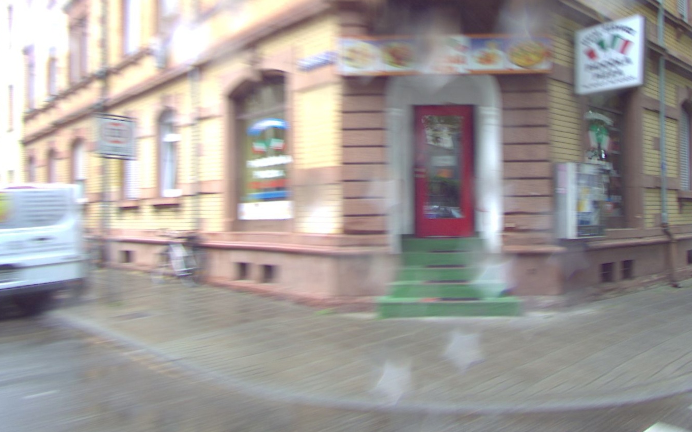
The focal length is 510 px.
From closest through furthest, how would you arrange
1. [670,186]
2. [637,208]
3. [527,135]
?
[527,135]
[637,208]
[670,186]

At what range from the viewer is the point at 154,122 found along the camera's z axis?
1170cm

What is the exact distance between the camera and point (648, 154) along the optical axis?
897cm

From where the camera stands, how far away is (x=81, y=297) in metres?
8.62

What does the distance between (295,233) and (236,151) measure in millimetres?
2400

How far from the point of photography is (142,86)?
1200 centimetres

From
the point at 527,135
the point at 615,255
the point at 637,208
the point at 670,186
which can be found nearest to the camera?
the point at 527,135

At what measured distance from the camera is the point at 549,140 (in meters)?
6.86

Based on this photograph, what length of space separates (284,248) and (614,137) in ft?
19.4

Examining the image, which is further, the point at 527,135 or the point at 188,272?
the point at 188,272

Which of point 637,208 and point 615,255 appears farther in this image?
point 637,208

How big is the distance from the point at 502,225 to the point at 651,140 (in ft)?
14.0

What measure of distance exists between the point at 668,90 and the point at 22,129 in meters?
21.8

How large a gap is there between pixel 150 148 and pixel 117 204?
2.19 metres

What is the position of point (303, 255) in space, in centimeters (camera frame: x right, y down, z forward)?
(-64, 57, 772)

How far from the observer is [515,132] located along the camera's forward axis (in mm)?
6903

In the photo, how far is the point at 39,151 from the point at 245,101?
12.9 metres

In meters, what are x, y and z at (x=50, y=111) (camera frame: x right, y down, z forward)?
(-10.02, -3.43, 17.77)

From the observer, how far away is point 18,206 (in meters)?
7.94

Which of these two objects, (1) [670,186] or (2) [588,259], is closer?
(2) [588,259]

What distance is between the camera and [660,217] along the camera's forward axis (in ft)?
30.5

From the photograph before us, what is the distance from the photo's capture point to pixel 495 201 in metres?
7.18

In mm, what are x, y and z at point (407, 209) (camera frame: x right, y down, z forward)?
(968, -97, 7999)
